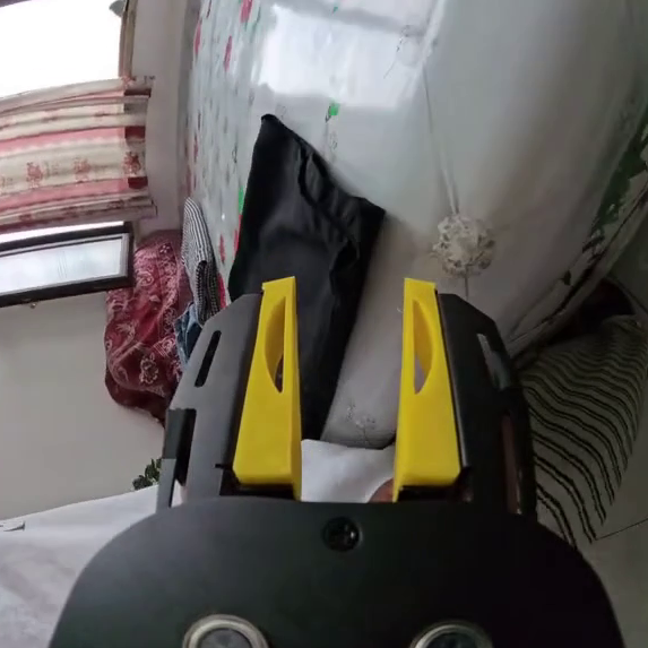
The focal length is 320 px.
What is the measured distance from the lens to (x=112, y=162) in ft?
4.585

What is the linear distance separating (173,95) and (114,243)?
1.083m

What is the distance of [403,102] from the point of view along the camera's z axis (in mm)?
146

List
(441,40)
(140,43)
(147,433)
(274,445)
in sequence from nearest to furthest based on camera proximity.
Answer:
(274,445) → (441,40) → (140,43) → (147,433)

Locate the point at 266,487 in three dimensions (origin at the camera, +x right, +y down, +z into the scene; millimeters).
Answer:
(-13, 36, 65)

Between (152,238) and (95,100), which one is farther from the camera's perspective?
(152,238)

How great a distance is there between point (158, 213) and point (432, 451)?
2171 mm

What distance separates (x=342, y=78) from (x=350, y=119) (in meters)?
0.039

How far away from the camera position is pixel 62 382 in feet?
5.407

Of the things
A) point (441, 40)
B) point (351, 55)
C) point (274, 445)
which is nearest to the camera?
point (274, 445)

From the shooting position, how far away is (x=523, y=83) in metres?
0.089

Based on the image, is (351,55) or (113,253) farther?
(113,253)

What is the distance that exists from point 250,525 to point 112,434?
6.761 feet

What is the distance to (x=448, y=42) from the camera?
4.27 inches

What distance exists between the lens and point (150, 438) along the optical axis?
164.3cm

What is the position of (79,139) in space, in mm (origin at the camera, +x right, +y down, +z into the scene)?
(-1326, -944, 1220)

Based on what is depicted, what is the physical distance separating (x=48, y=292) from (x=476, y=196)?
2190 mm

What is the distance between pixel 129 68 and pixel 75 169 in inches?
24.51

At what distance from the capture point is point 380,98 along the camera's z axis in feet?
0.530

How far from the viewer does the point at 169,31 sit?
1052 millimetres

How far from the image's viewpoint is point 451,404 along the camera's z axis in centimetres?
7.4

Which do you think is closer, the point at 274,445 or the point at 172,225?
the point at 274,445

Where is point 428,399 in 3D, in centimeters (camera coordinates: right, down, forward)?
(2.6, 1.9, 7.5)
